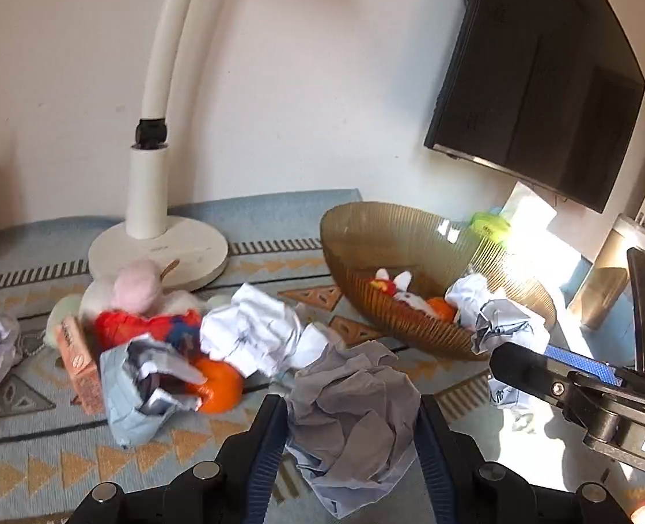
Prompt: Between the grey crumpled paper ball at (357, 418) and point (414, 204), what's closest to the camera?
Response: the grey crumpled paper ball at (357, 418)

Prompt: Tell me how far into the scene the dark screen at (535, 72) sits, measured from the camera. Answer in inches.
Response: around 19.1 inches

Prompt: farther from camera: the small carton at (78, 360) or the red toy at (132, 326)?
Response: the red toy

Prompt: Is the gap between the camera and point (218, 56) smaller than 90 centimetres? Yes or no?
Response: yes

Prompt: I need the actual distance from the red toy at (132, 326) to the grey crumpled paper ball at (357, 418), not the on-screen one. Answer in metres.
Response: around 0.182 metres

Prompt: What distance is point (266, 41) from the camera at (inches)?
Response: around 14.8 inches

